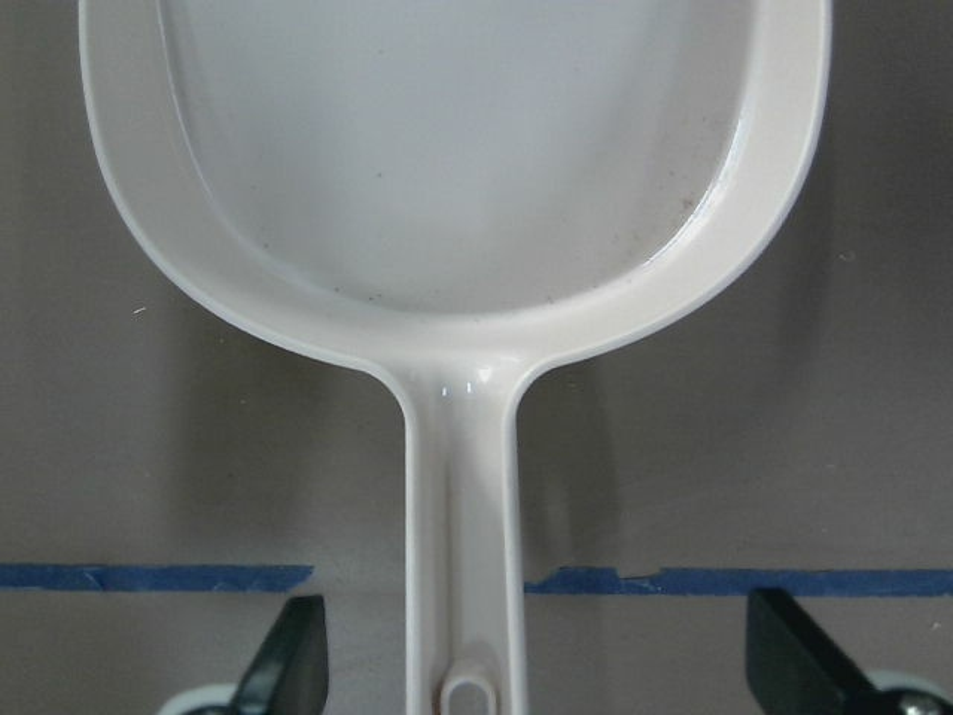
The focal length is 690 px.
The side-to-side move that centers the gripper on the handle at x=465, y=562 is 16 millimeters left.
The distance between the lens and the handle at x=465, y=562 is 179 millimeters.
